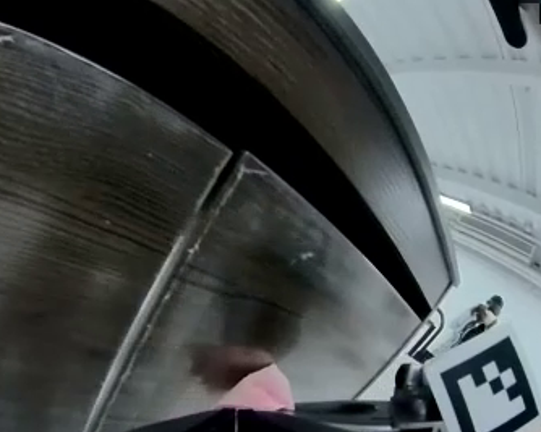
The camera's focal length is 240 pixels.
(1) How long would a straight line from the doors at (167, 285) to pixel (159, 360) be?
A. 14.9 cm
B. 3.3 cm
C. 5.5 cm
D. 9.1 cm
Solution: C. 5.5 cm
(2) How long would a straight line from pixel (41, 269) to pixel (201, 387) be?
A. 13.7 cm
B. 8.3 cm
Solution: A. 13.7 cm
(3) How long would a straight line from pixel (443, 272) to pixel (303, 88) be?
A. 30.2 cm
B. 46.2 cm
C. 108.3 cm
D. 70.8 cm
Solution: A. 30.2 cm
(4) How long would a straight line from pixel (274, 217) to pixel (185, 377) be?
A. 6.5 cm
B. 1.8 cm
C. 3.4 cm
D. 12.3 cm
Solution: D. 12.3 cm
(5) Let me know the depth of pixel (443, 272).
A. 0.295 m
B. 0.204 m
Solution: A. 0.295 m
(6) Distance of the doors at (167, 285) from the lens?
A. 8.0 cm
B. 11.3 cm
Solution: B. 11.3 cm
